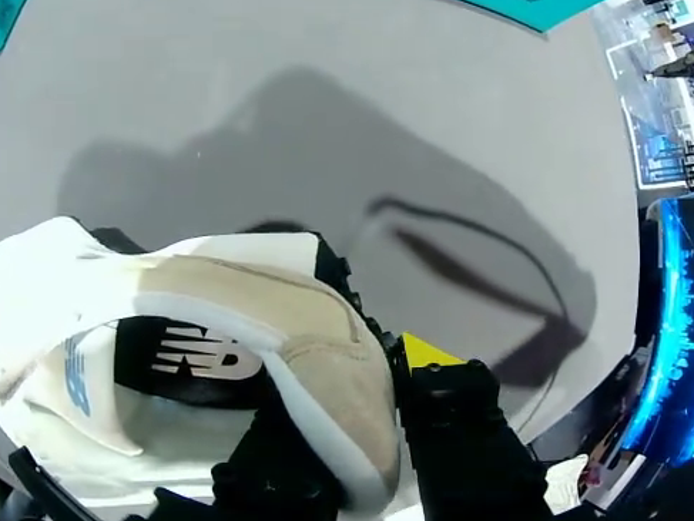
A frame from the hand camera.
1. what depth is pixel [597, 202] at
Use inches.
I'd say 13.0 in.
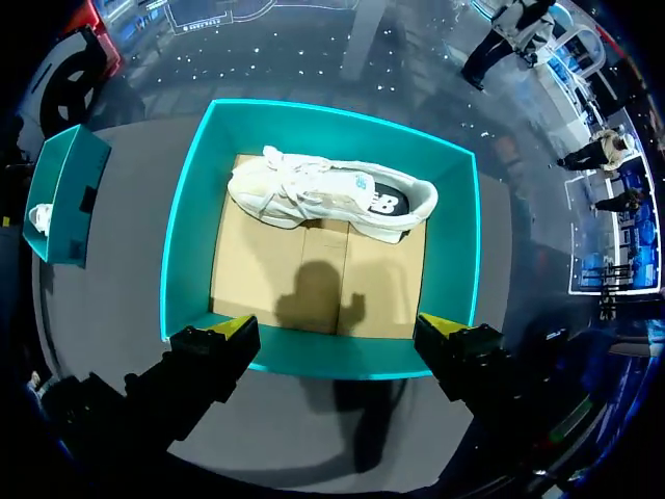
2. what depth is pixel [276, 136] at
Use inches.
I'd say 11.4 in.
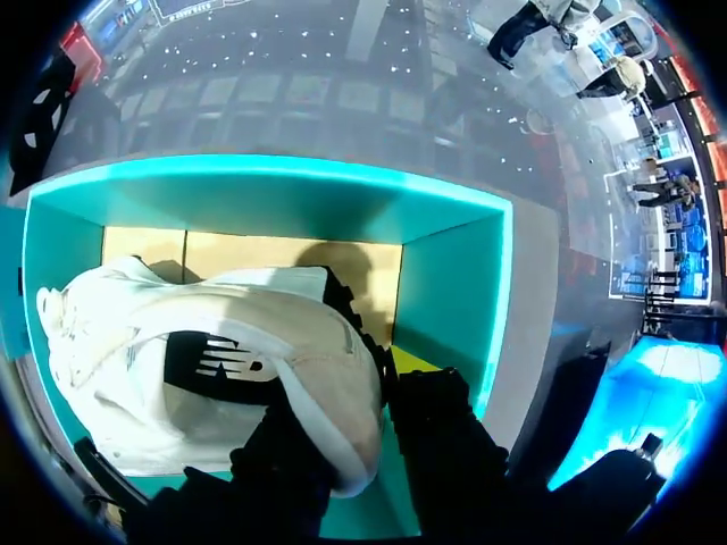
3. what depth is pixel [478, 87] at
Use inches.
I'd say 10.6 in.
